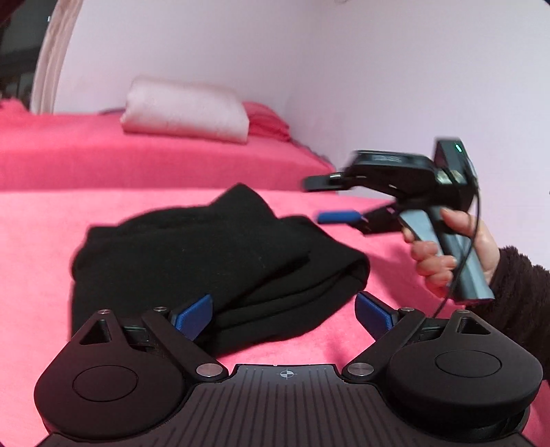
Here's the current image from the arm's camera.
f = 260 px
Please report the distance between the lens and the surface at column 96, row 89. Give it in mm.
872 millimetres

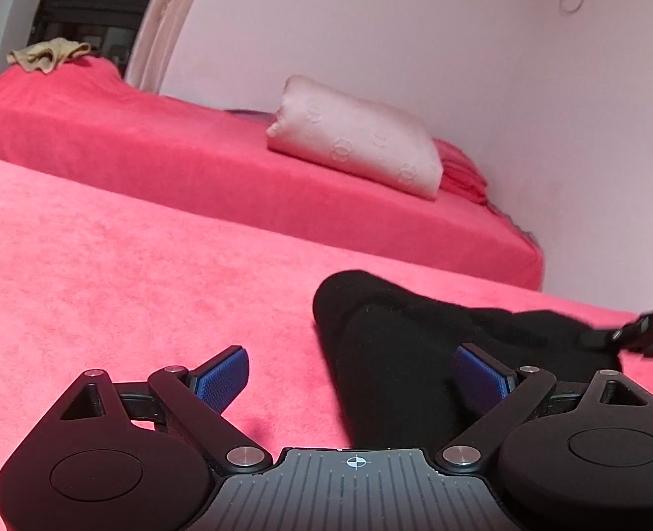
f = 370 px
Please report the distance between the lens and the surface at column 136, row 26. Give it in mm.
1183 millimetres

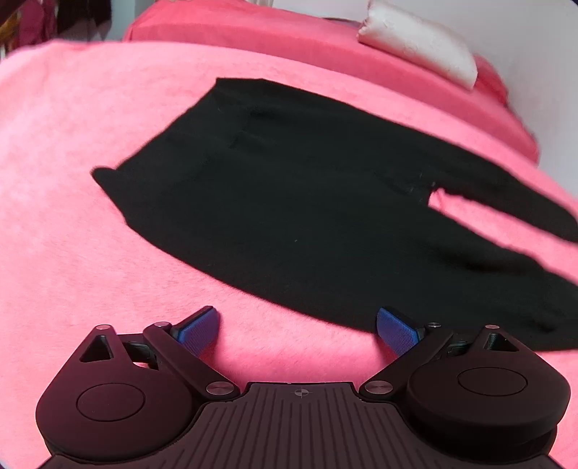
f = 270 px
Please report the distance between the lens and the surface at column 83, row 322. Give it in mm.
121 millimetres

